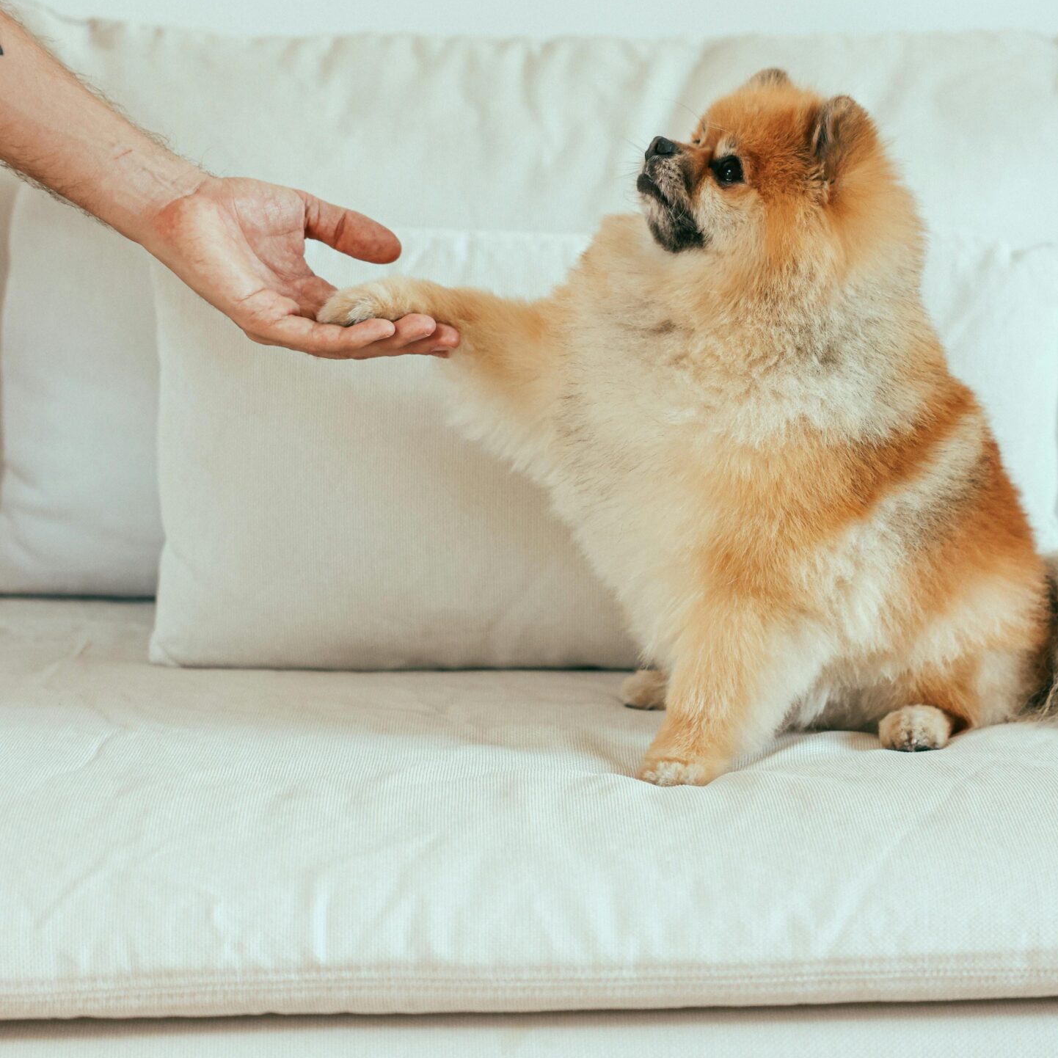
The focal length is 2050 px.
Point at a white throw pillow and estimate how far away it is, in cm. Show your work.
Location: (438, 508)
Opposite edges: (168, 538), (1054, 358)
Size in the image = √((1054 - 168)² + (538 - 358)²) = 904 px
True size ≈ 52.0 cm
Distance from the camera = focal length × true size / size in the image = 2050 × 52.0 / 904 = 117.9 cm
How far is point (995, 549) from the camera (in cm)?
109.2
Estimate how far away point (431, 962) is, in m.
0.851
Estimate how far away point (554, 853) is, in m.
0.894
